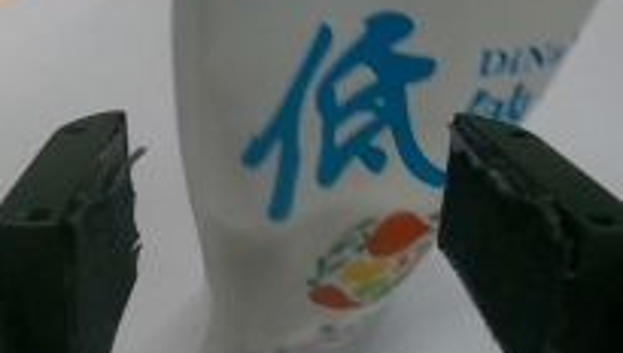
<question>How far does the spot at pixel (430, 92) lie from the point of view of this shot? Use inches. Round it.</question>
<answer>about 4 inches</answer>
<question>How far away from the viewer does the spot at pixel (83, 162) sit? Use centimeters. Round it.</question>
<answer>about 9 centimeters</answer>
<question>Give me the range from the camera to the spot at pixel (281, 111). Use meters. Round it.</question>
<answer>about 0.11 meters</answer>
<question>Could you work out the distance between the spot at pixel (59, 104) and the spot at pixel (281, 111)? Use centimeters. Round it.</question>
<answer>about 16 centimeters</answer>
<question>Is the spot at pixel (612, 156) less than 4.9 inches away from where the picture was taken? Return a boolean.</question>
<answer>false</answer>
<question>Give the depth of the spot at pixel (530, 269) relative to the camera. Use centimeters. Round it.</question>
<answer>about 9 centimeters</answer>
